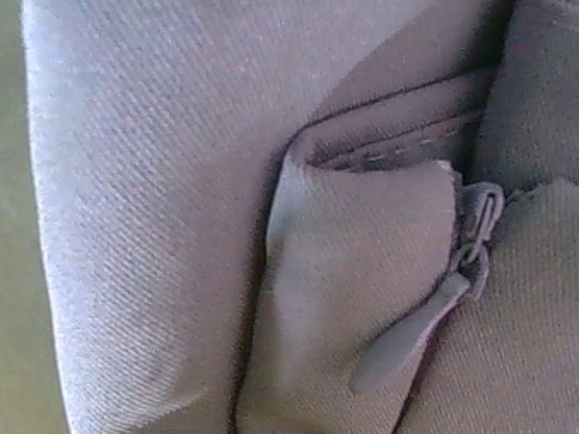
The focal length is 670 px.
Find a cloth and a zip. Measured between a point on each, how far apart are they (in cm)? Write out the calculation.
Cloth: at (287, 48), depth: about 6.3 cm
Zip: at (482, 202), depth: about 8.0 cm
Offset across the image: about 2.7 cm
Depth offset = 8.0 - 6.3 = 1.7 cm
Total distance = sqrt(offset across the image^2 + depth offset^2) = sqrt(2.7^2 + 1.7^2) = 3.2 cm
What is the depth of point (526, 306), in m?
0.083
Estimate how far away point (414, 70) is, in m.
0.078
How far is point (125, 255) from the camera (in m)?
0.065
